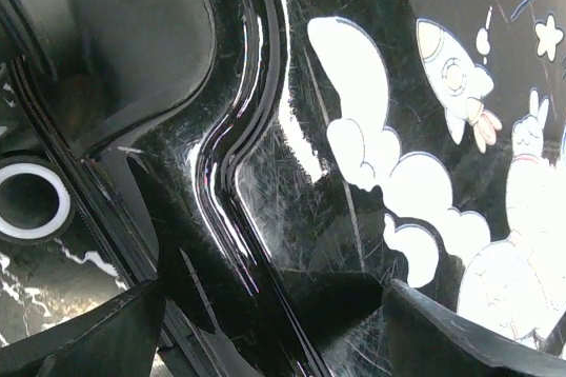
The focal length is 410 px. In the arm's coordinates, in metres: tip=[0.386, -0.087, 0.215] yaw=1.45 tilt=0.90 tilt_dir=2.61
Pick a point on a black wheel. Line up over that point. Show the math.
Black wheel: pixel (24, 206)
Spot straight below the gripper: (271, 290)
Error right in the picture ~ -0.095 m
Error up in the picture ~ 0.031 m
Picture right, in the arm's axes = (cos(yaw), sin(yaw)) = (cos(1.45), sin(1.45)) = (0.121, 0.993)
Picture up, in the arm's axes = (-sin(yaw), cos(yaw)) = (-0.993, 0.121)
Move = error right * picture right + error up * picture up = -0.095 * (0.121, 0.993) + 0.031 * (-0.993, 0.121) = (-0.042, -0.091) m
Goal = tip + move = (0.386, -0.087) + (-0.042, -0.091) = (0.344, -0.178) m
Distance to move = sqrt((-0.042)**2 + (-0.091)**2) = 0.100 m
Already lined up (within 0.02 m)? 0.100 >= 0.02, so no
